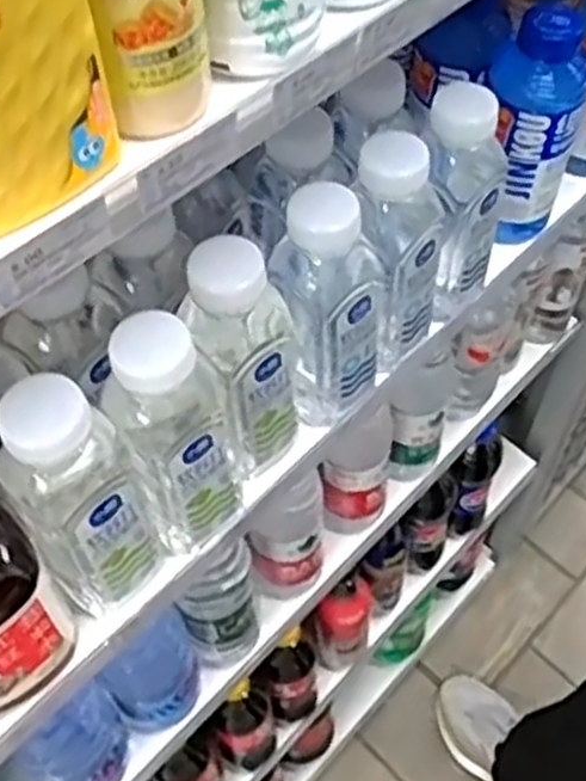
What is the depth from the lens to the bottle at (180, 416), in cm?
48.4
